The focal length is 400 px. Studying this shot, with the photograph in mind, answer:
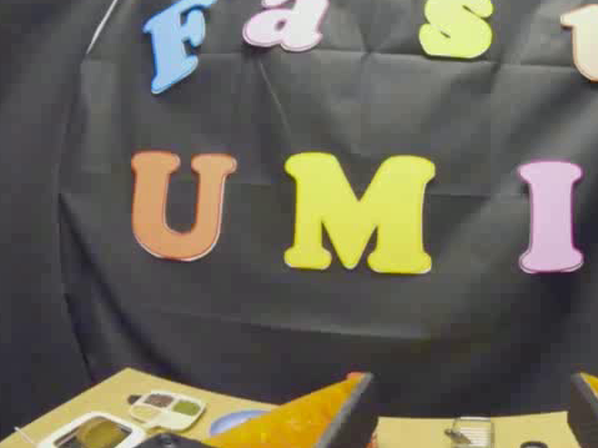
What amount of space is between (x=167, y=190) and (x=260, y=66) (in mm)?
430

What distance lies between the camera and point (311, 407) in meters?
0.129

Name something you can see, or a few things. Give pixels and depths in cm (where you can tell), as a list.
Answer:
- small metal toaster (471, 447): 53.9 cm
- blue plate (231, 422)

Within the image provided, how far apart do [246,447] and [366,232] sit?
2.764 feet

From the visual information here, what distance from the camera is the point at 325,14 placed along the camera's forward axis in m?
0.942

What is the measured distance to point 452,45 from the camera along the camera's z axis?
2.787ft

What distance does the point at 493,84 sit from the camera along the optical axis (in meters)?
0.831

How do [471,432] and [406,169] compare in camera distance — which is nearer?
[471,432]

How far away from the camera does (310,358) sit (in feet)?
3.139

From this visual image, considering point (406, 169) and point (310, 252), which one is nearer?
point (406, 169)

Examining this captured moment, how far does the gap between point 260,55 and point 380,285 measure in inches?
28.87

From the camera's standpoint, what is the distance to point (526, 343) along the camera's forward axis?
81.8 cm

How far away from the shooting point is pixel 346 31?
3.043ft

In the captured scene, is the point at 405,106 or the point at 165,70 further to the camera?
the point at 165,70

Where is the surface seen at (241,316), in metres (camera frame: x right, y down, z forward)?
(-0.163, 0.260, 1.001)

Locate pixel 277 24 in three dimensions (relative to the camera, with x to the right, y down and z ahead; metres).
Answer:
(-0.113, -0.593, 0.970)

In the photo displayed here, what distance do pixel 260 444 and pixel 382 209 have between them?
2.767 feet

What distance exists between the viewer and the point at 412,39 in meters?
0.879
